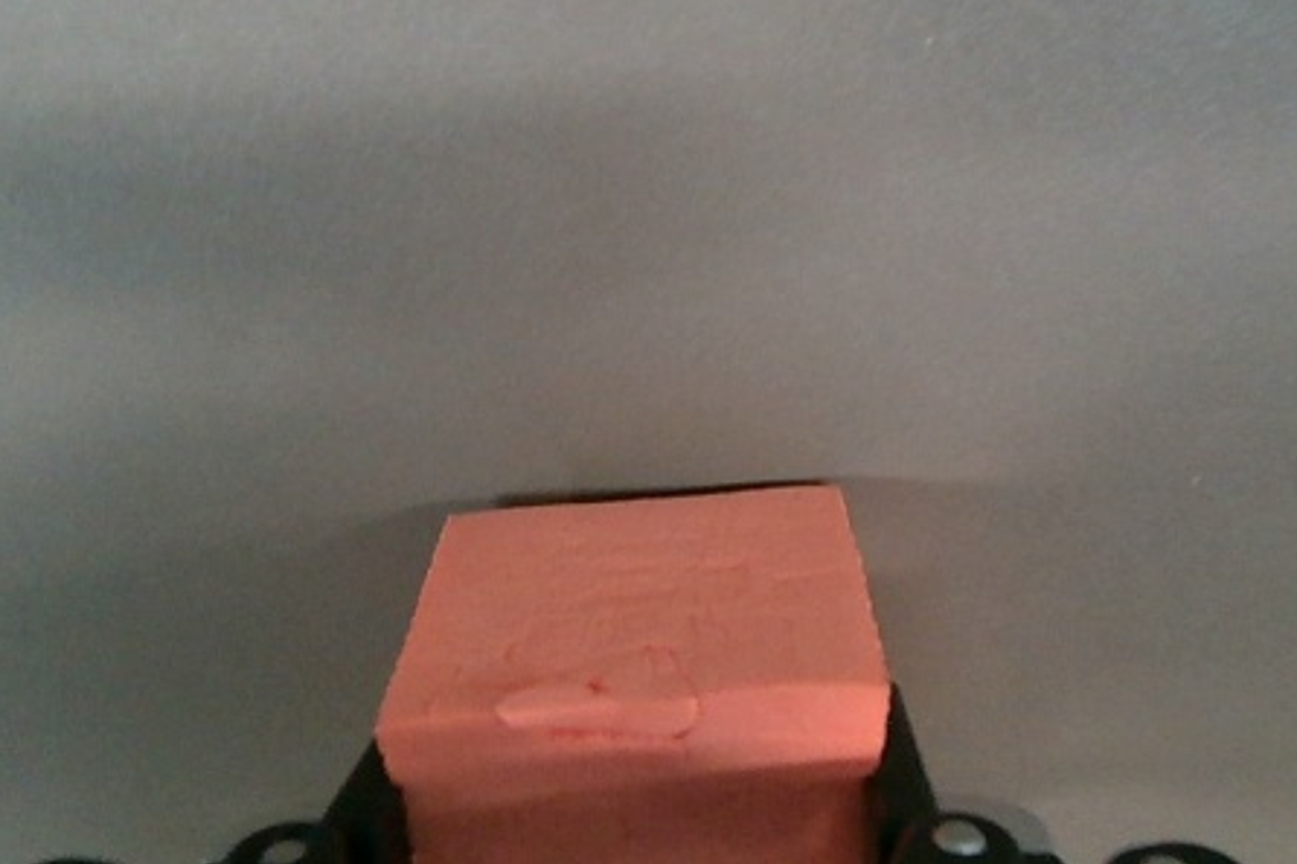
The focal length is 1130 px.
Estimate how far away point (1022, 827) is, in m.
0.185
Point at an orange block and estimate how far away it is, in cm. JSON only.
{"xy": [632, 731], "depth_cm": 13.0}
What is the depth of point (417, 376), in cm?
16.6
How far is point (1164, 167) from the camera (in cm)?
15.1
